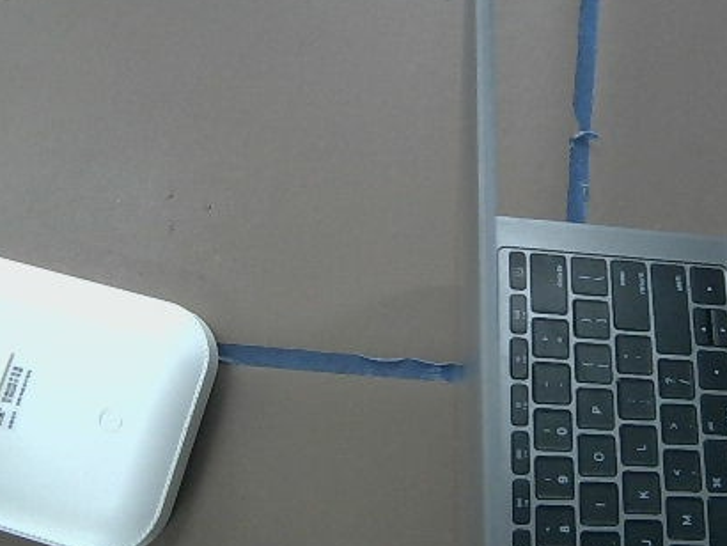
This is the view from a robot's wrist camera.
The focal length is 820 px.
(1) Please report the distance between the lens and point (343,0). Use cm.
Solution: I'd estimate 45.7 cm.
(2) Need depth of point (598,513) from the camera. Use cm.
Solution: Its depth is about 35.9 cm.
(3) Not the pixel distance, the real one: how far is point (343,0) from point (268,6) in cm?
Solution: Roughly 4.1 cm.
(4) Depth to point (559,428), please. Use cm.
Solution: Looks like 37.1 cm.
(5) What's the camera depth reading for point (681,389) in cm?
Solution: Depth: 37.0 cm.
(6) Distance from point (559,428) to point (681,389) in cm?
Solution: 6.0 cm
